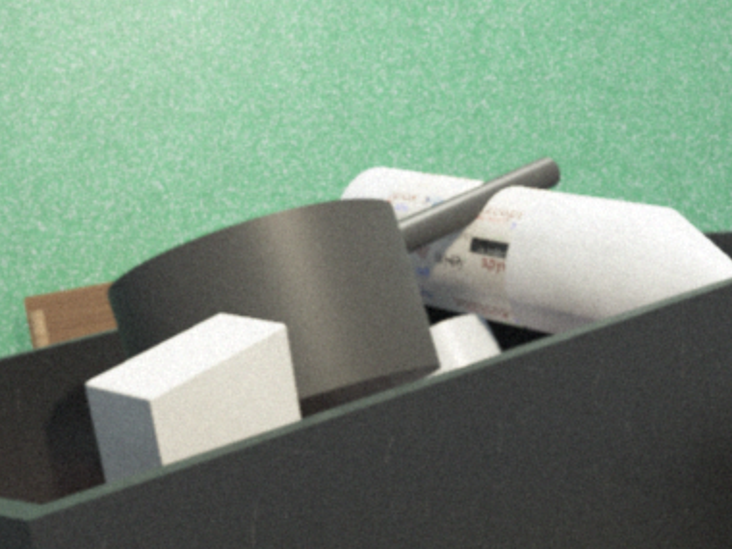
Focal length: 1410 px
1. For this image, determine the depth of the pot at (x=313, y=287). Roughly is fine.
The camera is separated from the pot at (x=313, y=287) by 715 millimetres.
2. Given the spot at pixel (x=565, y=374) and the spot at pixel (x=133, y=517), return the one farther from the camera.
Of the spot at pixel (x=565, y=374) and the spot at pixel (x=133, y=517), the more distant from the viewpoint is the spot at pixel (x=565, y=374).
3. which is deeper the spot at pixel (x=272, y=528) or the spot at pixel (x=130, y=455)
Checking the spot at pixel (x=272, y=528) against the spot at pixel (x=130, y=455), the farther from the camera turns out to be the spot at pixel (x=130, y=455).
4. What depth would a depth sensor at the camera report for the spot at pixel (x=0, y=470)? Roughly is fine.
In camera coordinates, the spot at pixel (x=0, y=470) has a depth of 838 millimetres.
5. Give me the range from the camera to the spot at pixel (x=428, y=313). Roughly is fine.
The depth at the spot at pixel (x=428, y=313) is 1097 millimetres.
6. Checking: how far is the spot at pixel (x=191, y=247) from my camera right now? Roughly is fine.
Looking through the camera, the spot at pixel (x=191, y=247) is about 717 millimetres away.
